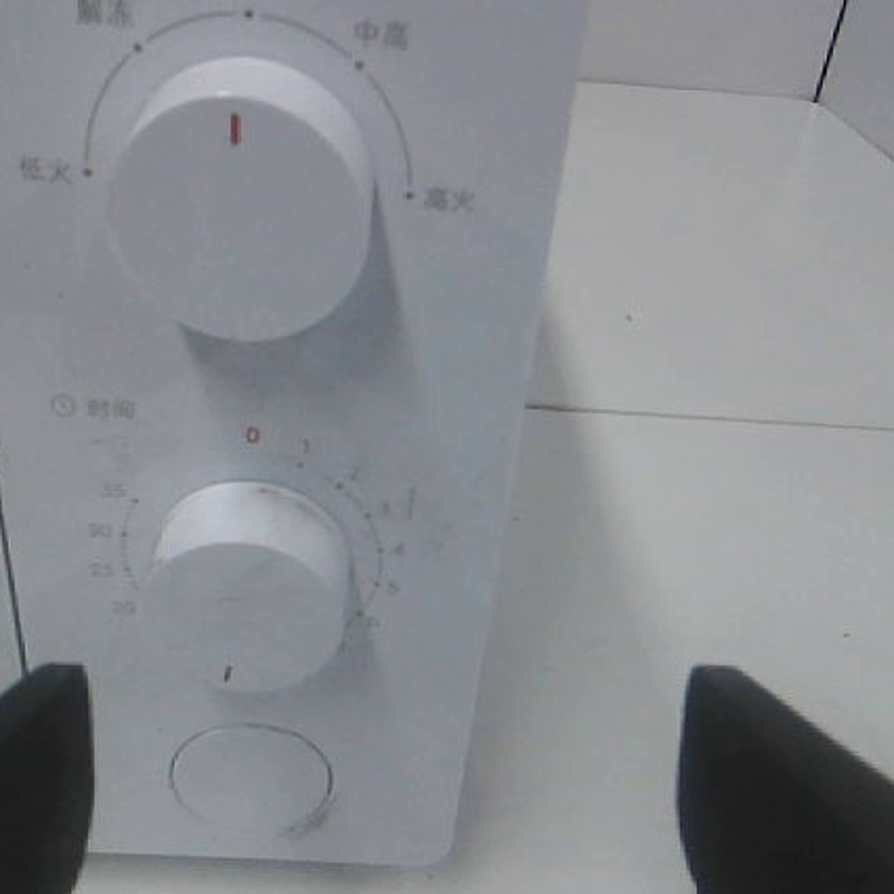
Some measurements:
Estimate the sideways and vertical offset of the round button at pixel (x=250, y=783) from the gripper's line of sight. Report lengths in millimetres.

left 29 millimeters, then down 76 millimeters

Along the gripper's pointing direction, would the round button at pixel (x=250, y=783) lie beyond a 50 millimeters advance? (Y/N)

Y

